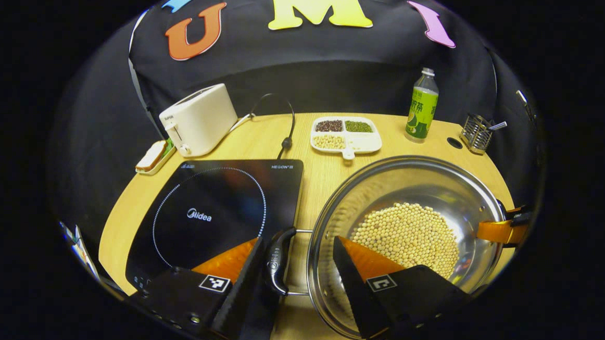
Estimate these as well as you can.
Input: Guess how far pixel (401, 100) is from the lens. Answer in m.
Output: 0.473 metres
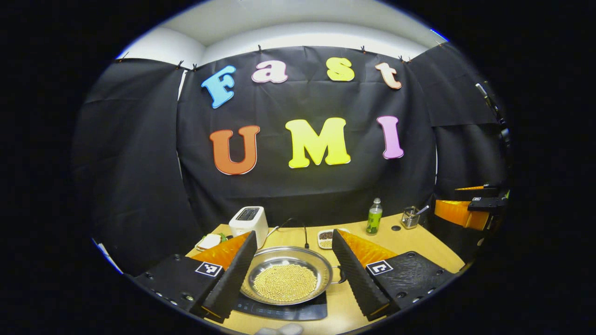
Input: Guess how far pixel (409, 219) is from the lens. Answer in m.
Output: 0.519 metres
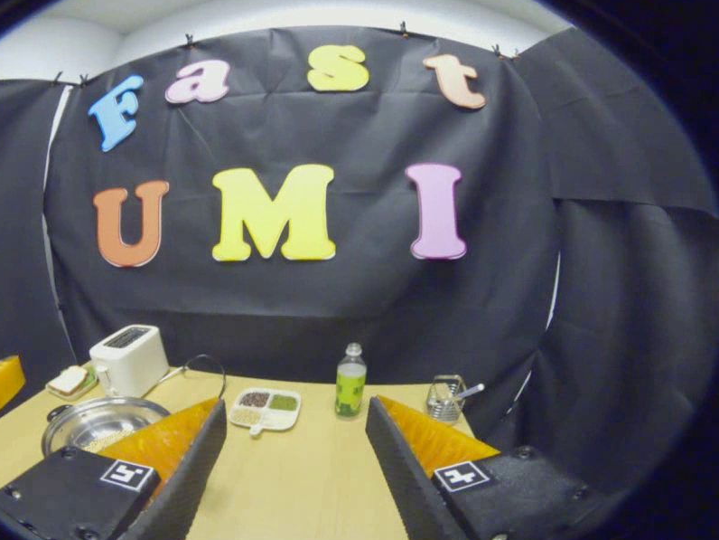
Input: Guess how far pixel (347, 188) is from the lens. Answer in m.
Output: 0.783 metres
